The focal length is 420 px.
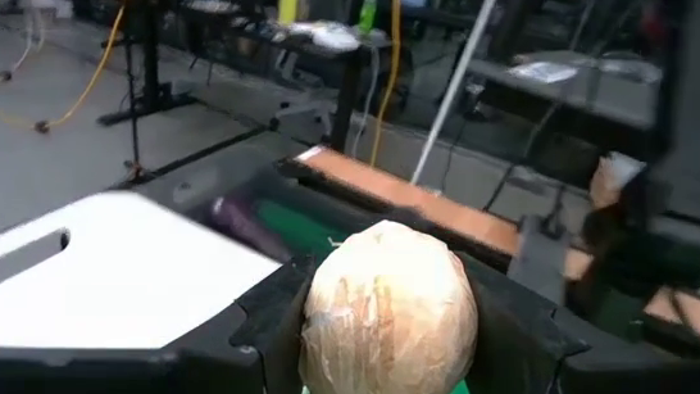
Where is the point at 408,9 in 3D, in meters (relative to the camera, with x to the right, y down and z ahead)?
(0.410, -1.325, 2.959)

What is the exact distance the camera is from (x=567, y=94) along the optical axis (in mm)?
623

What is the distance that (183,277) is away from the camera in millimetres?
274

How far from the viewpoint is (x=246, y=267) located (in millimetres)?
258

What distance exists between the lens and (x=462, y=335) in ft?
0.27

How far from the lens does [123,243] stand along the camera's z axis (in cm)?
28.9

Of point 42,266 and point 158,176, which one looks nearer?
point 42,266

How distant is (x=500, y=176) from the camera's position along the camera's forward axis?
2736 millimetres

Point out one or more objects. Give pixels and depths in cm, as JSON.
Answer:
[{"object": "white bin", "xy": [90, 275], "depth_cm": 28.0}]

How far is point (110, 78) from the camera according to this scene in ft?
9.34

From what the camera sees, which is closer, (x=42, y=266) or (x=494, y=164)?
(x=42, y=266)

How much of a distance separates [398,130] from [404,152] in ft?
1.23

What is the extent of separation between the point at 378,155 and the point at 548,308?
2569 millimetres

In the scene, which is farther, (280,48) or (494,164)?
(494,164)

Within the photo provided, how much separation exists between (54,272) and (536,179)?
2931 millimetres

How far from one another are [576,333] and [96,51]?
3.96 metres

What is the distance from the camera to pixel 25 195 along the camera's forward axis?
1.65 m

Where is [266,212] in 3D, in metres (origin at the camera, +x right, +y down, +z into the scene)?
(-0.089, 0.016, 0.434)
